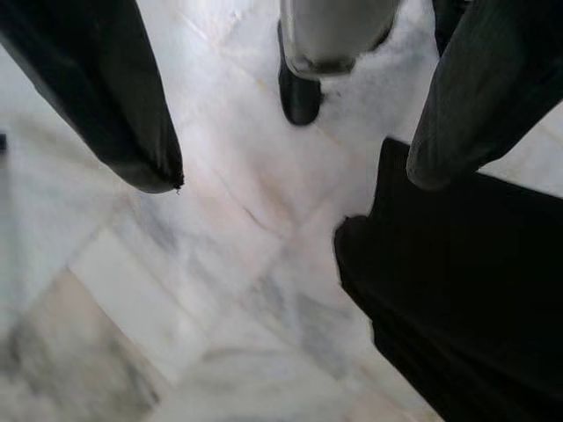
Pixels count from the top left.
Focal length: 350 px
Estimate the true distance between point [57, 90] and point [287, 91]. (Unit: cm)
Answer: Roughly 56.2 centimetres.
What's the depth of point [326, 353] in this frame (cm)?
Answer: It's roughly 68.4 centimetres from the lens.
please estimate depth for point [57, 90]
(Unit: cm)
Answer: I'd estimate 6.1 centimetres.
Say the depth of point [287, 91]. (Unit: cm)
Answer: About 59.0 centimetres from the camera.
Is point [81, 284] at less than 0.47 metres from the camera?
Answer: No
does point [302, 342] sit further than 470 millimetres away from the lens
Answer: Yes
